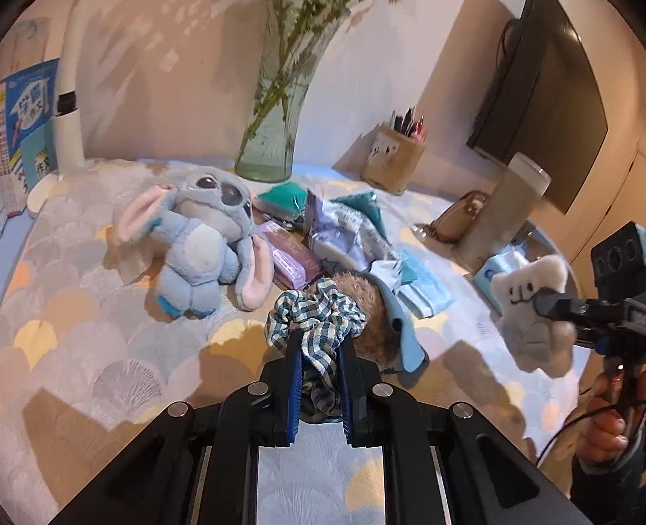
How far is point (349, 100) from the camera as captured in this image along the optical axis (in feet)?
1.346

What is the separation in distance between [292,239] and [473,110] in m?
0.567

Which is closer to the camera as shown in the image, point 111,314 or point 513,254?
point 111,314

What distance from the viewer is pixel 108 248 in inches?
7.86

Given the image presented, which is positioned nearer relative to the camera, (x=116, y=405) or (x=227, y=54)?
(x=116, y=405)

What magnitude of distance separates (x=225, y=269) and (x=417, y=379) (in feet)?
0.637

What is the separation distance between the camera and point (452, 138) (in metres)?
0.532

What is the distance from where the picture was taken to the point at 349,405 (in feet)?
0.235

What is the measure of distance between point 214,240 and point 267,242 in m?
0.053

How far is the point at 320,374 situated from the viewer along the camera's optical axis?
102 mm

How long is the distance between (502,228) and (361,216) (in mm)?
242

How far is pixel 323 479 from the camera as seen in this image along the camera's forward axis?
5.08 inches

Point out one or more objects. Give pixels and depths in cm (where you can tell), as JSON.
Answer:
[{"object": "tissue pack", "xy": [499, 270]}, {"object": "grey-blue Stitch plush", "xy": [198, 238], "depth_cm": 18.4}, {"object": "tall beige cylinder", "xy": [501, 212], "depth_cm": 31.4}, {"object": "blue cloth", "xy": [402, 336]}, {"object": "glass vase", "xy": [275, 127]}, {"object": "pen holder", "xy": [392, 161], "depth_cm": 44.3}]

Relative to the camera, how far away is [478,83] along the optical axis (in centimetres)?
42.4

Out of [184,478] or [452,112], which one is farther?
[452,112]

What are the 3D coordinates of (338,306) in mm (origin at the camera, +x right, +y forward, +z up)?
(8, 130, -22)

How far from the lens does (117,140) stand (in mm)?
305

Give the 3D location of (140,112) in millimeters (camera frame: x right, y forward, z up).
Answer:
(-291, 295, 245)
